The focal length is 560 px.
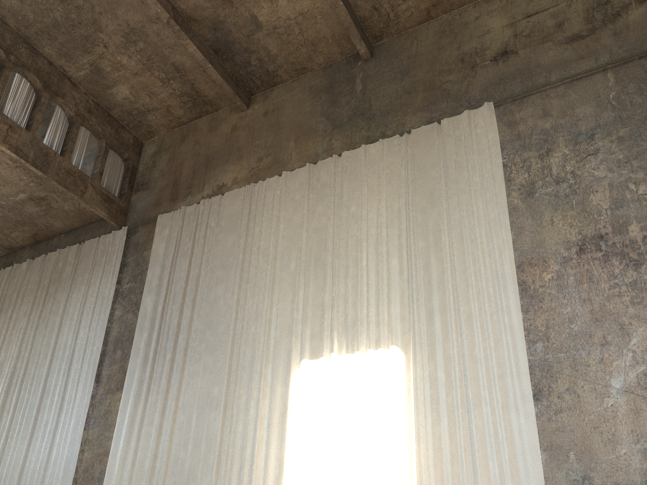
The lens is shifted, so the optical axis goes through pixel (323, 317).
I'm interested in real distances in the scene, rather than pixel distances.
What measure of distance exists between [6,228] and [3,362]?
377 centimetres

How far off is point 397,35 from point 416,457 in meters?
8.85

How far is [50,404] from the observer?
1204 centimetres

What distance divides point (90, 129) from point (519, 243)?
1063 cm

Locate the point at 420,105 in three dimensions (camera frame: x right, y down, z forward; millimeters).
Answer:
(1843, -4037, 10549)

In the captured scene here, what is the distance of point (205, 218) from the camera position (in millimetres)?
11999

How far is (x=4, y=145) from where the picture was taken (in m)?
11.2

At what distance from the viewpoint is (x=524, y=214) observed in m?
8.58

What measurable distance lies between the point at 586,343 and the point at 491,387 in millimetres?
1362

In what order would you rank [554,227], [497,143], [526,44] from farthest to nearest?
[526,44] > [497,143] > [554,227]

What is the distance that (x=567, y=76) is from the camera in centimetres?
906

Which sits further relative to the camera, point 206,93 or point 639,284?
point 206,93

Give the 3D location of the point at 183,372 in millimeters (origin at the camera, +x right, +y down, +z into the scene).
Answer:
(-2650, 1037, 10513)

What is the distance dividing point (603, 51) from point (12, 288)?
14.5 meters

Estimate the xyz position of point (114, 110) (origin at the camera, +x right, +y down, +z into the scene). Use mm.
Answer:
(-5214, -5165, 13865)

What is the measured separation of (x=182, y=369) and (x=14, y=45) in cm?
791

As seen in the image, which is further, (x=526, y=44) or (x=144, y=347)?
(x=144, y=347)

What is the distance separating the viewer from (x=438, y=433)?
7.65 metres

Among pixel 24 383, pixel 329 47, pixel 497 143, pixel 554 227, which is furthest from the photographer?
pixel 24 383

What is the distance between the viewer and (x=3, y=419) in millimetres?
12713

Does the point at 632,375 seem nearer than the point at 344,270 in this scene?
Yes

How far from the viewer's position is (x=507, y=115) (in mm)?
9480

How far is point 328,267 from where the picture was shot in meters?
9.81
